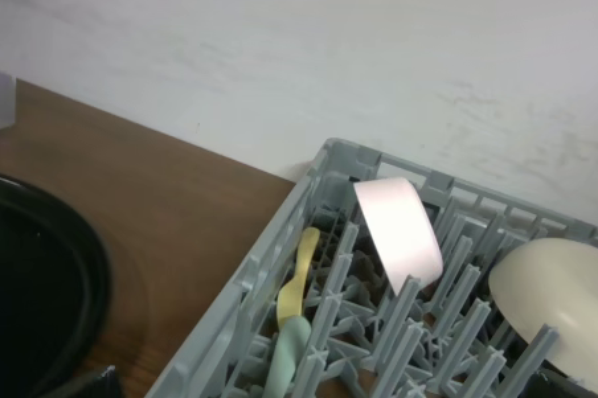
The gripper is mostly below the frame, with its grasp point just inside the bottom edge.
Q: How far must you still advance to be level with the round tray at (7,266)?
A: 22.0 centimeters
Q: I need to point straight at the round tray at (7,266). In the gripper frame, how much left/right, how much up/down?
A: 25.0 centimeters to the left, 9.2 centimeters down
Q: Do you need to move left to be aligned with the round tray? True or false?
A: True
